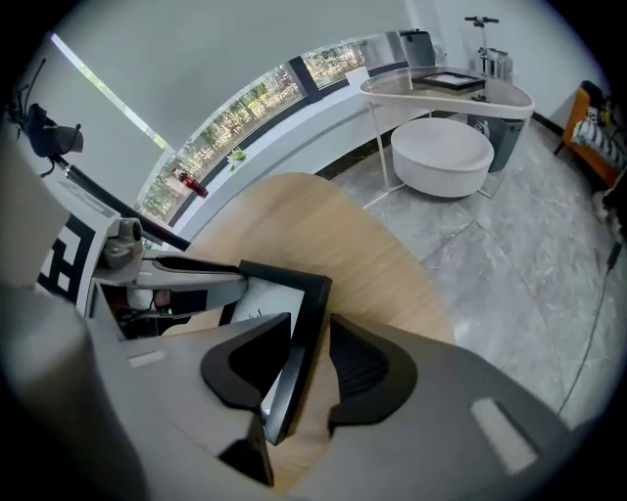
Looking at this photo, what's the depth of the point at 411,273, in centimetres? 9.7
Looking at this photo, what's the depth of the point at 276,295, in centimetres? 13.5
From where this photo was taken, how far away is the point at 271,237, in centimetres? 18.6
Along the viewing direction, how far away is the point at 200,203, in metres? 0.757
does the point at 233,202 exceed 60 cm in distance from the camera No
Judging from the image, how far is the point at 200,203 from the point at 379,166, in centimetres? 108.7
